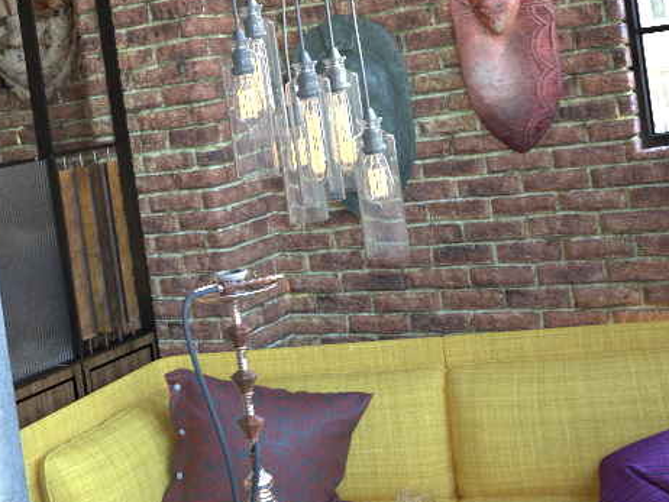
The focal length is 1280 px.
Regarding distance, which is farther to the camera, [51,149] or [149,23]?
[149,23]

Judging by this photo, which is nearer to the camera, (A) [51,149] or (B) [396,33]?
(A) [51,149]

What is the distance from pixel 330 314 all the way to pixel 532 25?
1.12 metres

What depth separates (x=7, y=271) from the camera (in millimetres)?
3407

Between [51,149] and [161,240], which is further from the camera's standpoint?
[161,240]

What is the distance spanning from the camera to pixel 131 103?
390 cm

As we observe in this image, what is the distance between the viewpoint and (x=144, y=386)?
376 centimetres

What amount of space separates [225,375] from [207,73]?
91 cm

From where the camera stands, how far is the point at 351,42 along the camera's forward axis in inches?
151

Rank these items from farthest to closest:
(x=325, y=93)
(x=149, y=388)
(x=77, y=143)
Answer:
(x=77, y=143)
(x=149, y=388)
(x=325, y=93)

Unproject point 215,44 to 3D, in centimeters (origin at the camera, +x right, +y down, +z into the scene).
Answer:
(-36, -63, 386)

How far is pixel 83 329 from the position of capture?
3.71 meters

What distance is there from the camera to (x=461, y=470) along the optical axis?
3612mm

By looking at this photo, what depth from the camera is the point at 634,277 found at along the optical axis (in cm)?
373

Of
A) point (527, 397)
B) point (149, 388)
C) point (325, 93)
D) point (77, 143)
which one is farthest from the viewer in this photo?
point (77, 143)

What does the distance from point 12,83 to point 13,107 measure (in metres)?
0.11

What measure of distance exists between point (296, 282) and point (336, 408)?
75 centimetres

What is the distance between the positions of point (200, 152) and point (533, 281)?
3.38 ft

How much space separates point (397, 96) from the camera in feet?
12.6

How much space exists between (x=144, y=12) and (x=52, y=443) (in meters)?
1.34

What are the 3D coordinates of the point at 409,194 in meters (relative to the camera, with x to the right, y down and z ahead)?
(0.22, -0.17, 3.96)

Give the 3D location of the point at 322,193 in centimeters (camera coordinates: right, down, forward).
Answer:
(-2, -10, 226)

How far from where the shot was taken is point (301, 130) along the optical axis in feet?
7.37
